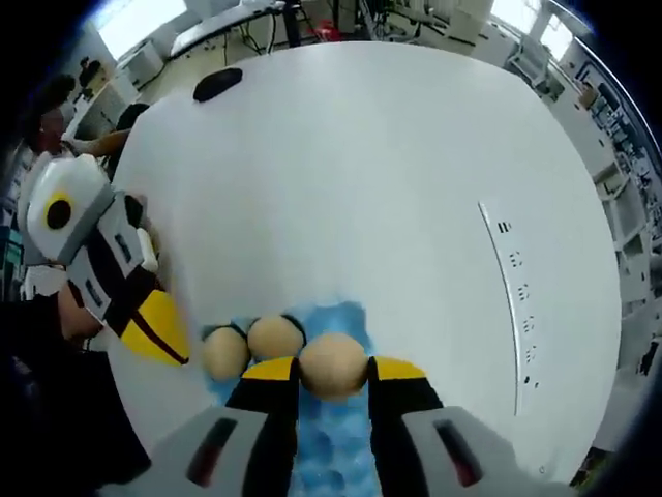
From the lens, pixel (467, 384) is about 17.2 centimetres away.
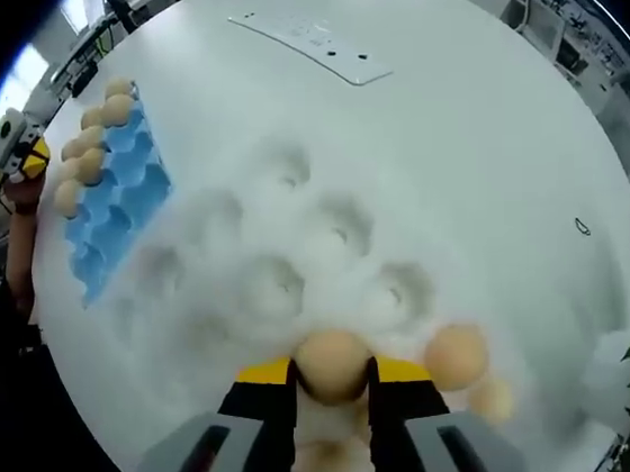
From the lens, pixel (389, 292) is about 12.8 centimetres away.
